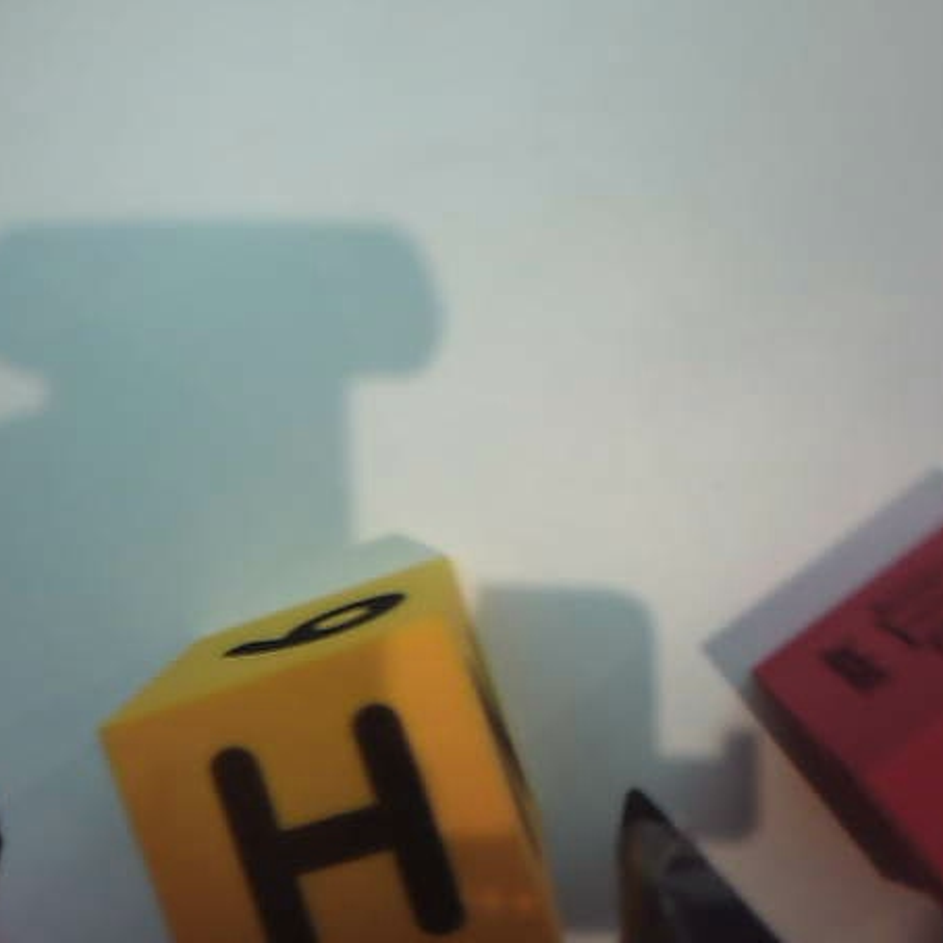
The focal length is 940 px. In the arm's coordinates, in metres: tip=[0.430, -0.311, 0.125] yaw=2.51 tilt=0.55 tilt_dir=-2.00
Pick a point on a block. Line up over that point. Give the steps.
Block: pixel (318, 775)
Where the gripper would land: (337, 762)
Offset right in the image: about -0.002 m
Offset up in the image: about -0.002 m
Image right, in the arm's axes = (cos(yaw), sin(yaw)) = (cos(2.51), sin(2.51)) = (-0.807, 0.590)
Image up, in the arm's axes = (-sin(yaw), cos(yaw)) = (-0.590, -0.807)
Move = offset right * image right + offset up * image up = -0.002 * (-0.807, 0.590) + (-0.002) * (-0.590, -0.807) = (0.003, 0.000) m
Goal = tip + move = (0.430, -0.311) + (0.003, 0.000) = (0.433, -0.311) m
Length of the move = sqrt(0.003^2 + 0.000^2) = 0.003 m
Lined up before moving (within 0.02 m)? 0.003 < 0.02, so yes
